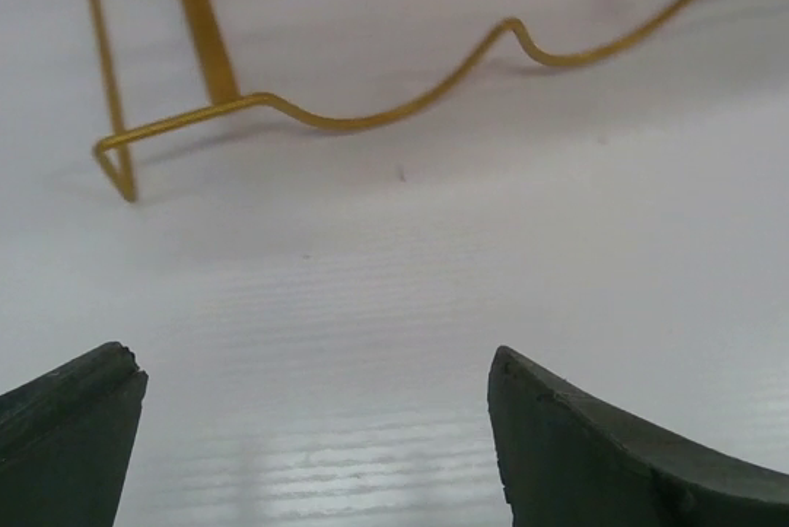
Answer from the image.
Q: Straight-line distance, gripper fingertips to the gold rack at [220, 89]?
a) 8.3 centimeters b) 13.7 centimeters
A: b
